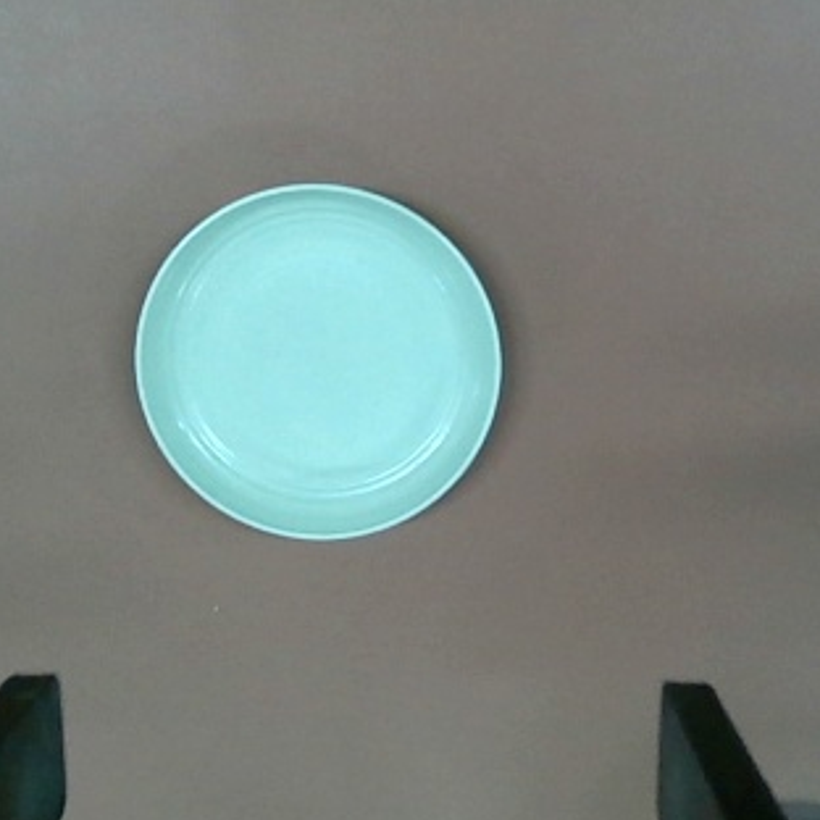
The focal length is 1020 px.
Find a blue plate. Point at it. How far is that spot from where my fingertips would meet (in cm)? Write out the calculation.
Where the fingertips would meet: at (370, 705), depth ≈ 16.4 cm
Blue plate: at (316, 356), depth ≈ 57.5 cm
Forward = object depth - fingertip depth = 57.5 - 16.4 = 41.1 cm
Right of the fingertips ≈ -5.7 cm
Down from the fingertips ≈ -4.8 cm
Total distance = √(forward² + right² + down²) = √(41.1² + (-5.7)² + (-4.8)²) = 41.8 cm
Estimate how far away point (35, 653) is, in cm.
61.7
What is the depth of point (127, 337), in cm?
57.9
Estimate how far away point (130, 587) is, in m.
0.61
